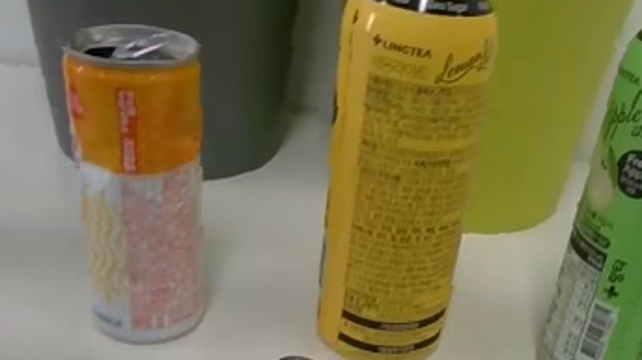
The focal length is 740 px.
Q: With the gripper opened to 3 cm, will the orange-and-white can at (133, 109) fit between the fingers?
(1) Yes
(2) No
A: (2)
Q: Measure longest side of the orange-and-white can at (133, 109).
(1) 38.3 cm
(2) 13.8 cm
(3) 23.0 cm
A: (2)
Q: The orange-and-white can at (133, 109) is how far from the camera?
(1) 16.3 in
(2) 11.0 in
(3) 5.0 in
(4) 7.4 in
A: (2)
